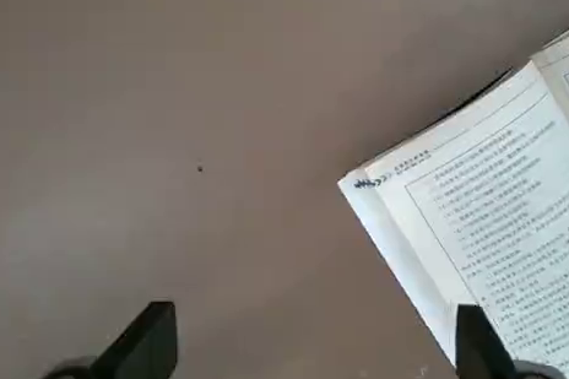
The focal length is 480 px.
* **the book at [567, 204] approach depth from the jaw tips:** 165 mm
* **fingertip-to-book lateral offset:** 155 mm right
